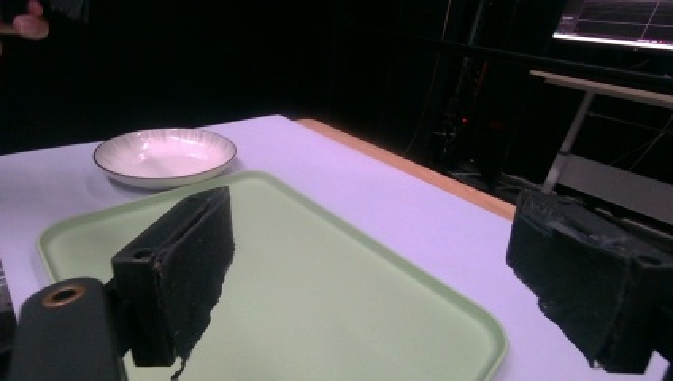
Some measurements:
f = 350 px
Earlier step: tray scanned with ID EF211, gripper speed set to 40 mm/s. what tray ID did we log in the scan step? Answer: The tray ID logged was EF211.
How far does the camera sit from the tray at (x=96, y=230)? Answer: Looks like 35.3 centimeters.
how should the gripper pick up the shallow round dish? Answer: Pinch it gently by the rim and keep it level, since it may be breakable.
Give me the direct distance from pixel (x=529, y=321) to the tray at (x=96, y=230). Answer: Straight line: 43.2 centimeters.
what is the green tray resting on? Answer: A white tabletop.
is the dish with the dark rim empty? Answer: Yes, it's empty.
